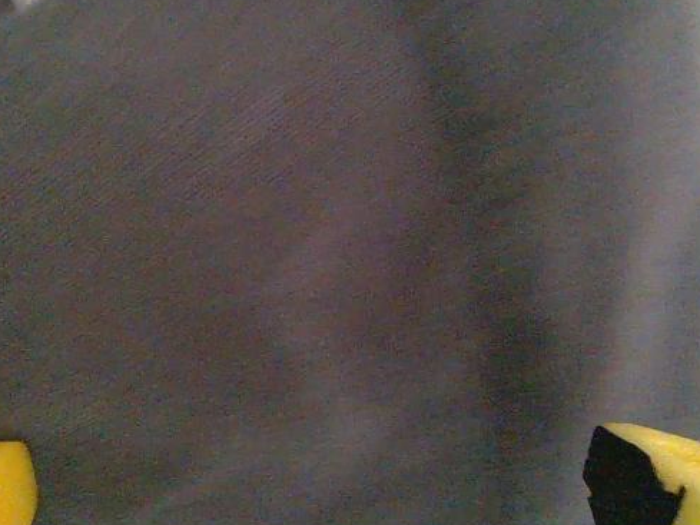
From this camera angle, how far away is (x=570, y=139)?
4.95 inches

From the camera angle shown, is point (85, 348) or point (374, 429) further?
point (374, 429)

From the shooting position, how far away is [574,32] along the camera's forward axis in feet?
0.404

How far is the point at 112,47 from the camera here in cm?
9.2

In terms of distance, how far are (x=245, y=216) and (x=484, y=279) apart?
2.08 inches

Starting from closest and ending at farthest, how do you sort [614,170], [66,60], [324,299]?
[66,60], [324,299], [614,170]

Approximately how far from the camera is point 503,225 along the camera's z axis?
122mm

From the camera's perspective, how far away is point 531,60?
12.0 centimetres

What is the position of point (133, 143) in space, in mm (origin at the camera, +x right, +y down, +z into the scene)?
(-38, -21, 95)

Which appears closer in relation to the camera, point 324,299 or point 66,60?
point 66,60

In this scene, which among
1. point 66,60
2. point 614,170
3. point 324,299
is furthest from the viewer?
point 614,170

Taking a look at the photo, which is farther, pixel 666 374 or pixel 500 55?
pixel 666 374

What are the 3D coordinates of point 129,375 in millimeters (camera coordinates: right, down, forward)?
(-40, 21, 99)

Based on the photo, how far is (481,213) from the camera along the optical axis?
12.0cm

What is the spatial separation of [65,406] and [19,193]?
0.125 ft

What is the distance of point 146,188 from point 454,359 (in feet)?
0.235

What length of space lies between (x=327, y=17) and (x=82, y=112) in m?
0.048

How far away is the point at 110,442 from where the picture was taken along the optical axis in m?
0.099

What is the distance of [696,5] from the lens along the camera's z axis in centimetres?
13.3

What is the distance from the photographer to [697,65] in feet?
0.444

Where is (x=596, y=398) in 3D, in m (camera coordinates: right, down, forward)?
(0.057, 0.032, 0.137)

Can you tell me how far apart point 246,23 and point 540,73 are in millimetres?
63
